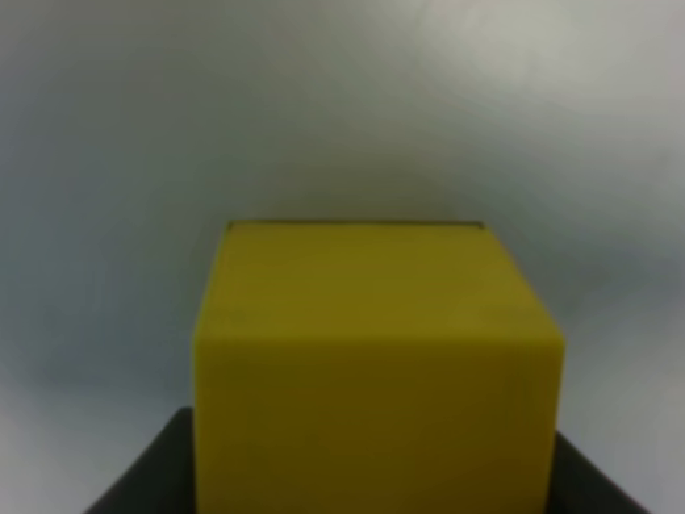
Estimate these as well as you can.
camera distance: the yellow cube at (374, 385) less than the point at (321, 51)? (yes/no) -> Yes.
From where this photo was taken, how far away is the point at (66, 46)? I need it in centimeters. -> Maybe 12.5 cm.
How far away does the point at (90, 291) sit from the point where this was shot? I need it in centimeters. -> Around 14.3 cm.
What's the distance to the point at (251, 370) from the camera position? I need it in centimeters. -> Roughly 8.8 cm from the viewpoint.
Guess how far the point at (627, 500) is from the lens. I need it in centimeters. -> I'd say 9.4 cm.
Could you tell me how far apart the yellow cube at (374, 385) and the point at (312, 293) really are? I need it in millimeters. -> It's about 16 mm.
